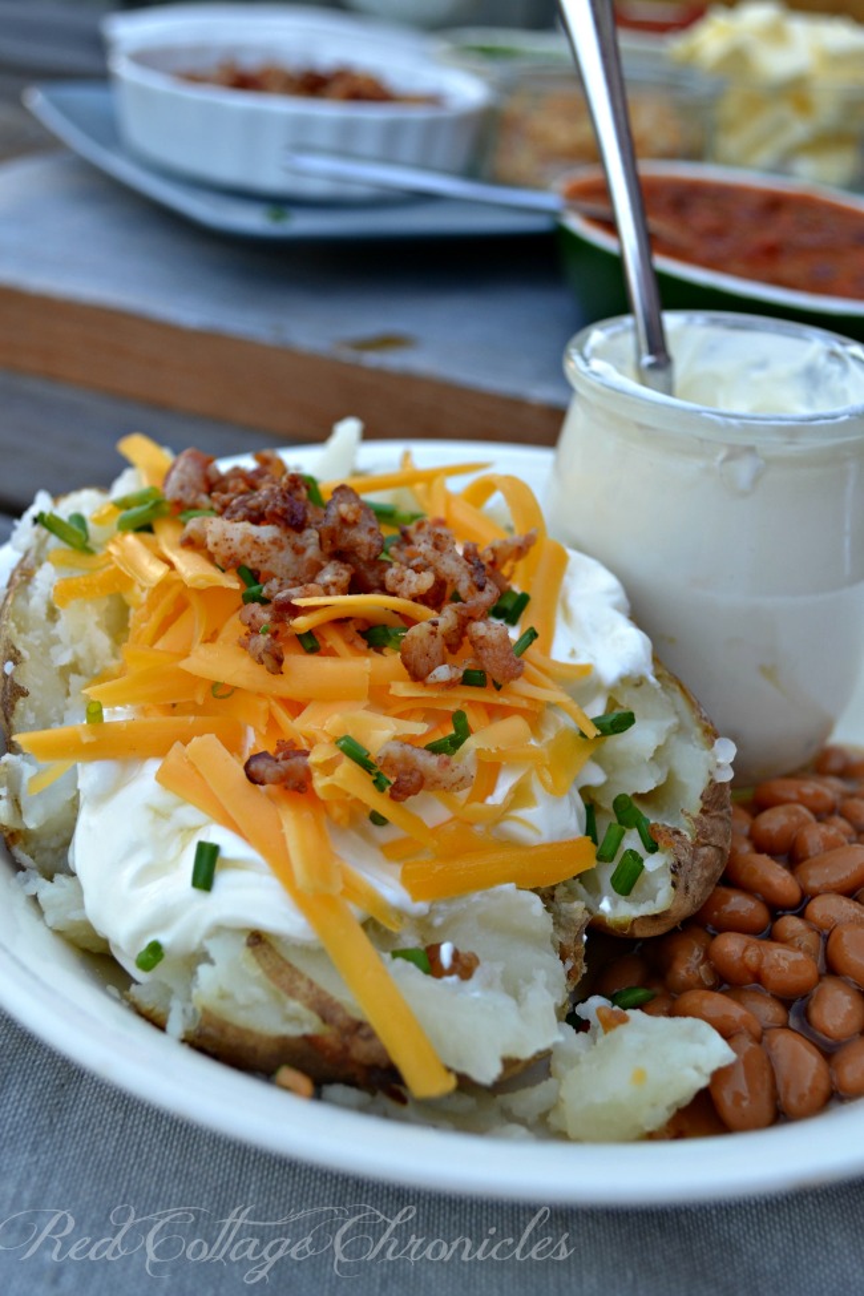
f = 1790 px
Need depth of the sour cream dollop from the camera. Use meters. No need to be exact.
0.28
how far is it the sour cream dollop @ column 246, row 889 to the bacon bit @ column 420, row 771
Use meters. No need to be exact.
0.03
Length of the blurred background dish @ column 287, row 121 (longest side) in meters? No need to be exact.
0.13
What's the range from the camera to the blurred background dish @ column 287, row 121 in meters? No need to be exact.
0.58
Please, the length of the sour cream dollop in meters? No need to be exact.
0.10
